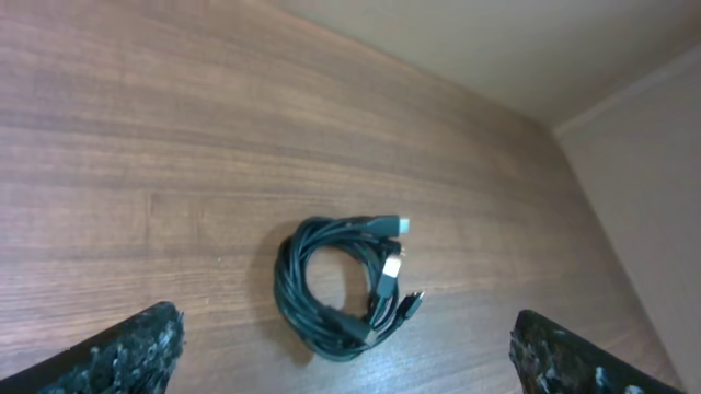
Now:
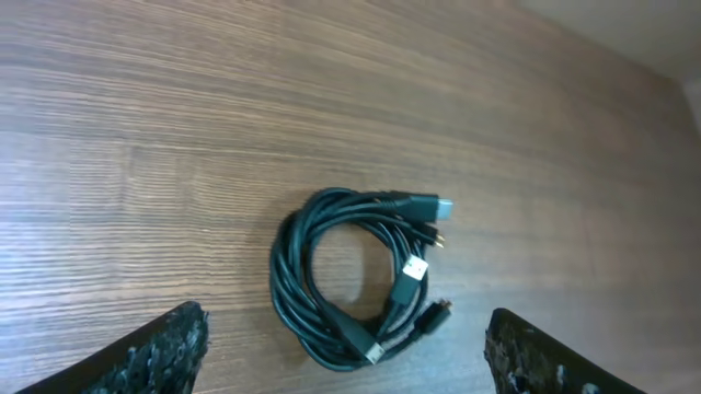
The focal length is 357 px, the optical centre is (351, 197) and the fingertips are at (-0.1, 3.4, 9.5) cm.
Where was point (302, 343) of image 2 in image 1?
[308, 343]
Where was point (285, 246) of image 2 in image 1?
[287, 264]
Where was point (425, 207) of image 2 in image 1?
[389, 225]
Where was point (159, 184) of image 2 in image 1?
[176, 223]
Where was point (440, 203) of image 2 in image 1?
[400, 220]
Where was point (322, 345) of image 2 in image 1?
[325, 341]
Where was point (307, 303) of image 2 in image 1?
[309, 308]
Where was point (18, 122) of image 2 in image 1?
[57, 177]
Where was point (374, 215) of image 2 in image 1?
[350, 236]
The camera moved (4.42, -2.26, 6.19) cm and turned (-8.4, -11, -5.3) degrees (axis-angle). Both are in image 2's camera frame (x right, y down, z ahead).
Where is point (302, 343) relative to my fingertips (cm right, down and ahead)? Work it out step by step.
In image 1: (308, 343)
Lens distortion: small
With the camera's turn undone = (308, 343) rotated by (8.4, 11, 5.3) degrees = (367, 283)
Disparity in x = 367 - 302 = 65 px
Pixels from centre = 367 - 351 = 16 px
Depth = (focal length · move right - pixels from centre · move ahead) / disparity = (357 · 4.42 - 16 · 6.19) / 65 = (1577.94 - 99.04) / 65 = 1478.9 / 65 = 22.8 cm
Right of the camera = (x - centre x) · depth / focal length = (302 - 351) · 22.8 / 357 = -3.1 cm
Down from the camera = (y - centre y) · depth / focal length = (343 - 197) · 22.8 / 357 = 9.3 cm
Offset = (right, down, depth) - fingertips = (-3.1, 9.3, 22.8) - (-0.1, 3.4, 9.5) = (-3.0, 5.9, 13.3) cm
Between the fingers? no
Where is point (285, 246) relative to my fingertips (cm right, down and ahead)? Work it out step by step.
In image 1: (287, 264)
Lens distortion: small
With the camera's turn undone = (287, 264) rotated by (8.4, 11, 5.3) degrees = (353, 207)
Disparity in x = 353 - 285 = 68 px
Pixels from centre = 353 - 351 = 2 px
Depth = (focal length · move right - pixels from centre · move ahead) / disparity = (357 · 4.42 - 2 · 6.19) / 68 = (1577.94 - 12.38) / 68 = 1565.56 / 68 = 23.0 cm
Right of the camera = (x - centre x) · depth / focal length = (285 - 351) · 23.0 / 357 = -4.3 cm
Down from the camera = (y - centre y) · depth / focal length = (246 - 197) · 23.0 / 357 = 3.2 cm
Offset = (right, down, depth) - fingertips = (-4.3, 3.2, 23.0) - (-0.1, 3.4, 9.5) = (-4.2, -0.2, 13.5) cm
Between the fingers? no
